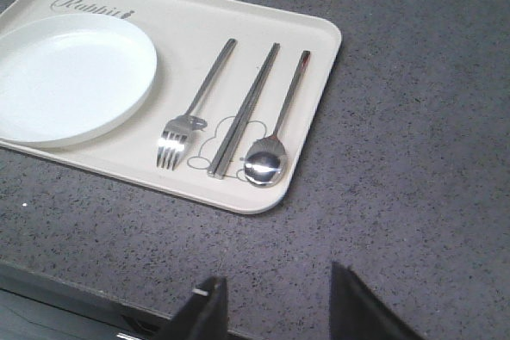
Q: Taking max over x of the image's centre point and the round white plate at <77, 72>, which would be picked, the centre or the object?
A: The centre
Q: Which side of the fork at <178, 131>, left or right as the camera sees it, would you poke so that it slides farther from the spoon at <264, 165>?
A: Right
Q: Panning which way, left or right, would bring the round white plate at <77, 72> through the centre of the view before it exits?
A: Left
